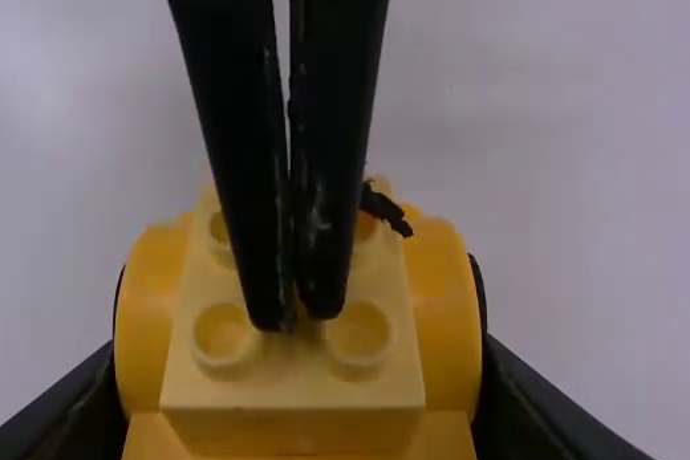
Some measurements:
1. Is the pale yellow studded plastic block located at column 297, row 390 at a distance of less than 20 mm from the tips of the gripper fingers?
No
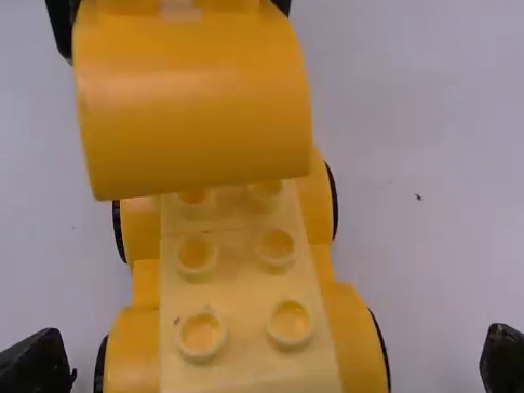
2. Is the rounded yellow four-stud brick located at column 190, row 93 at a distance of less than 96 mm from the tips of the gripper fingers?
Yes
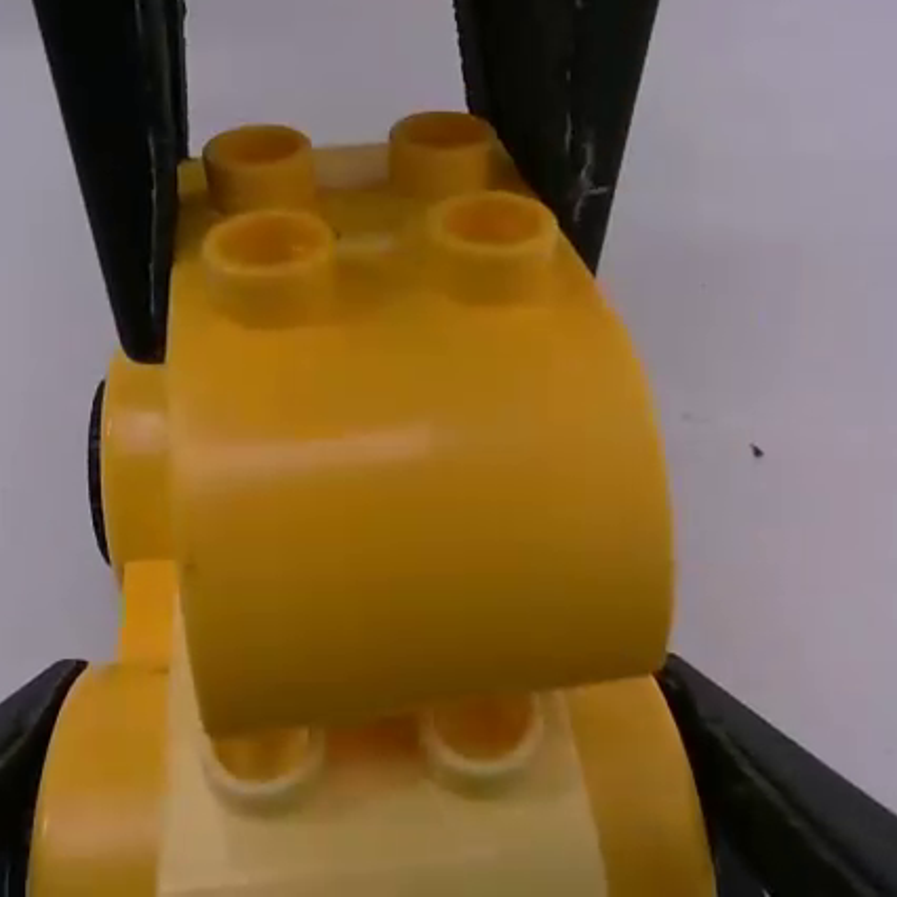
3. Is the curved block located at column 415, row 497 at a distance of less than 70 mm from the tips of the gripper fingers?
Yes
